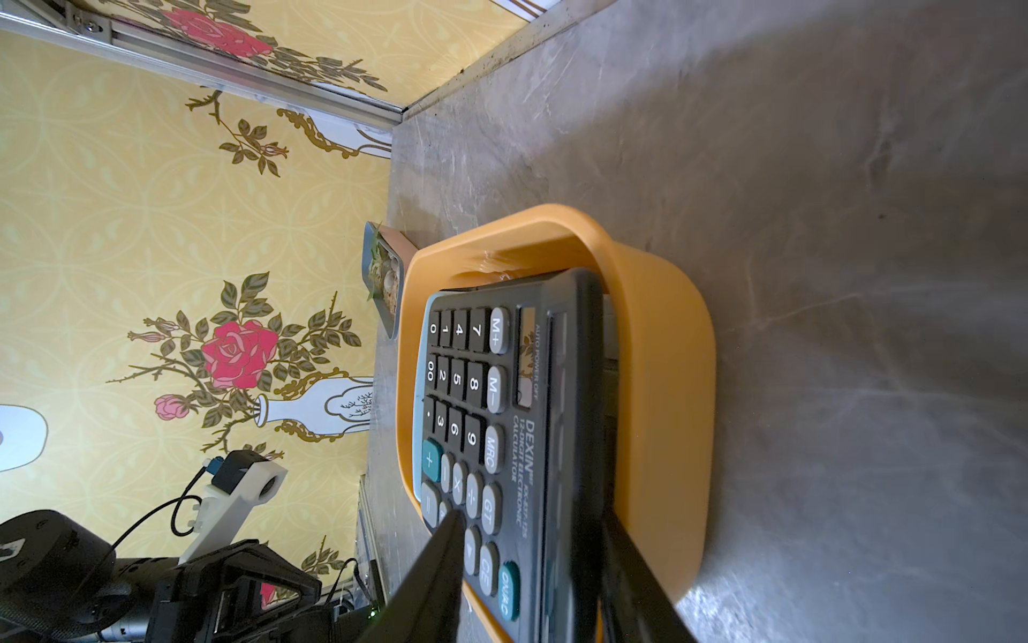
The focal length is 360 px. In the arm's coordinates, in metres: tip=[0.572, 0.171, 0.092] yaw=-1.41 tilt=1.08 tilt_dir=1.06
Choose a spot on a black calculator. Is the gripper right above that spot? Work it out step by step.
Black calculator: pixel (501, 418)
Going straight down, the gripper lands at: (536, 526)
Offset right in the picture ~ -0.026 m
Offset up in the picture ~ 0.023 m
Picture right, in the arm's axes = (cos(yaw), sin(yaw)) = (cos(-1.41), sin(-1.41)) = (0.160, -0.987)
Picture up, in the arm's axes = (-sin(yaw), cos(yaw)) = (0.987, 0.160)
Move = offset right * picture right + offset up * picture up = -0.026 * (0.160, -0.987) + 0.023 * (0.987, 0.160) = (0.019, 0.029) m
Goal = tip + move = (0.572, 0.171) + (0.019, 0.029) = (0.591, 0.200) m
Distance to move = sqrt(0.019**2 + 0.029**2) = 0.035 m
Lined up (within 0.02 m)? 0.035 >= 0.02, so no
